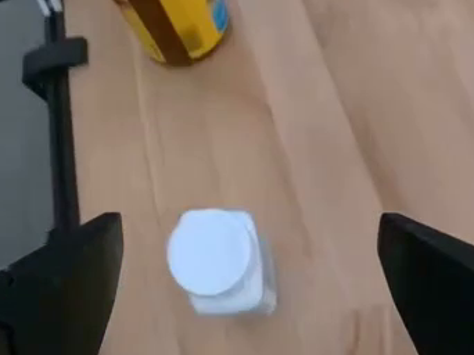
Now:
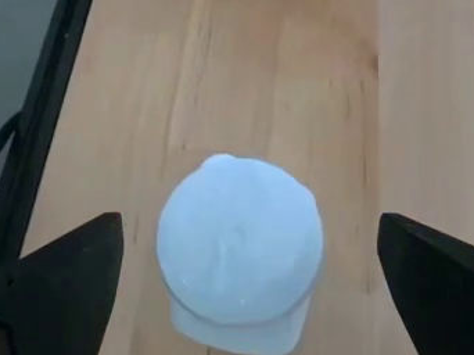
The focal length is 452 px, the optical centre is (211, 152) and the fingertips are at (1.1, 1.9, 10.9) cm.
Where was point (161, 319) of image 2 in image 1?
[191, 318]
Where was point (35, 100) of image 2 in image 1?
[59, 215]
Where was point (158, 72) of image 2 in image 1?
[135, 166]
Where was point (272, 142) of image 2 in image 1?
[223, 188]
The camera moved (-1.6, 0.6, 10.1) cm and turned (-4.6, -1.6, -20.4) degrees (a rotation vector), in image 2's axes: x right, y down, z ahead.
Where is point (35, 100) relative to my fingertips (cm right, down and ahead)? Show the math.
Match in image 1: (59, 215)
Lens distortion: small
Corrected for the turn = (59, 215) rotated by (4.6, 1.6, 20.4) degrees = (67, 125)
Disparity in x = 67 - 35 = 32 px
Pixels from centre = 67 - 211 = -144 px
Depth = (focal length * move right - pixels from centre * move ahead) / disparity = (452 * (-1.6) - (-144) * 10.1) / 32 = (-723.2 - (-1454.4)) / 32 = 731.2 / 32 = 22.9 cm
Right of the camera = (x - centre x) * depth / focal length = (35 - 211) * 22.9 / 452 = -8.9 cm
Down from the camera = (y - centre y) * depth / focal length = (100 - 152) * 22.9 / 452 = -2.6 cm
From the fingertips = (right, down, depth) - fingertips = (-8.9, -2.6, 22.9) - (1.1, 1.9, 10.9) = (-10.0, -4.5, 12.0) cm
Between the fingers? no
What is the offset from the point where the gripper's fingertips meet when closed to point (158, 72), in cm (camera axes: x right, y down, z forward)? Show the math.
Match in image 1: (135, 166)
Lens distortion: small
Corrected for the turn = (135, 166) rotated by (4.6, 1.6, 20.4) degrees = (154, 105)
Disparity in y = 105 - 72 = 33 px
Pixels from centre = 105 - 152 = -47 px
Depth = (focal length * move down - pixels from centre * move ahead) / disparity = (452 * 0.6 - (-47) * 10.1) / 33 = (271.2 - (-474.7)) / 33 = 745.9 / 33 = 22.6 cm
Right of the camera = (x - centre x) * depth / focal length = (158 - 211) * 22.6 / 452 = -2.7 cm
Down from the camera = (y - centre y) * depth / focal length = (72 - 152) * 22.6 / 452 = -4.0 cm
From the fingertips = (right, down, depth) - fingertips = (-2.7, -4.0, 22.6) - (1.1, 1.9, 10.9) = (-3.8, -5.9, 11.7) cm
Between the fingers? no
